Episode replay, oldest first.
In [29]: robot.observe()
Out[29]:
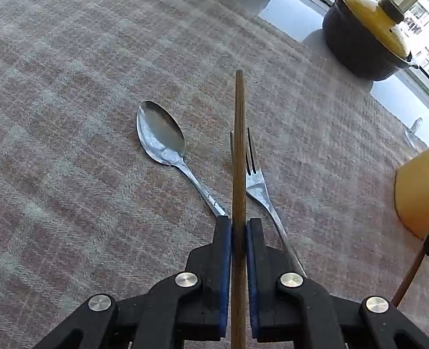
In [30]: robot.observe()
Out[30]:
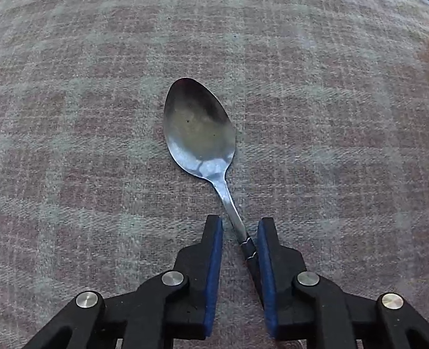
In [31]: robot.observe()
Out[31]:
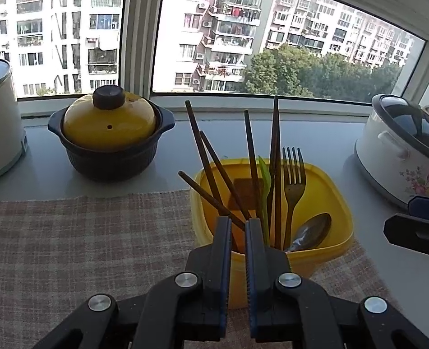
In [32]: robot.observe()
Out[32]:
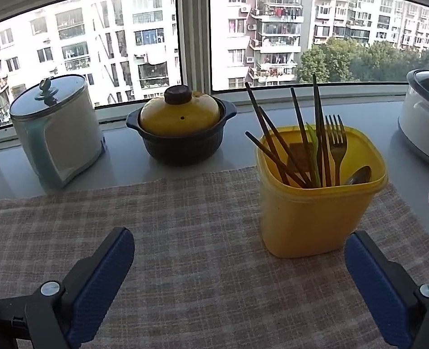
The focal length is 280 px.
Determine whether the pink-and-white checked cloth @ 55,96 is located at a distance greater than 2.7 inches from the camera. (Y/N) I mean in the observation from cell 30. Y
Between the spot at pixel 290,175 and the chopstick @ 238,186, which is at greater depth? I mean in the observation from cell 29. the spot at pixel 290,175
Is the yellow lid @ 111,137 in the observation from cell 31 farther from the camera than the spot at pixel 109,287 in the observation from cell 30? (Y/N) Y
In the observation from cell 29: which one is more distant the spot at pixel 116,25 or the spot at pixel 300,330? the spot at pixel 116,25
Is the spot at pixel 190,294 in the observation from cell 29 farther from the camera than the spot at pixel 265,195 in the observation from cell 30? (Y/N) N
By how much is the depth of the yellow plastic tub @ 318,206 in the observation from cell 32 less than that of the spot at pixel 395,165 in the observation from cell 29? 2.3 inches
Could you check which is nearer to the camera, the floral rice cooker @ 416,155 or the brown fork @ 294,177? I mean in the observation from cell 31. the brown fork
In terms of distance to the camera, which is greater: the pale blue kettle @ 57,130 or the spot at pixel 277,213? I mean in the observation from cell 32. the pale blue kettle @ 57,130
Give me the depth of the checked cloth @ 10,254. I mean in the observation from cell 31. about 10.9 inches
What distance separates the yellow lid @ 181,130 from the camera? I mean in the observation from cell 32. about 17.4 inches
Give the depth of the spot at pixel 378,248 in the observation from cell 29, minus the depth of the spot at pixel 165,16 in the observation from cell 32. -10.6 inches
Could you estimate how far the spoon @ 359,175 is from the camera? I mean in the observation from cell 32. about 12.2 inches
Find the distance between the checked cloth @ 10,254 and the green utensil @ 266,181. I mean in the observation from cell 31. about 13.0 inches
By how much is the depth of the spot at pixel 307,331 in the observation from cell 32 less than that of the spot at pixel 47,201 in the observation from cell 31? 3.2 inches
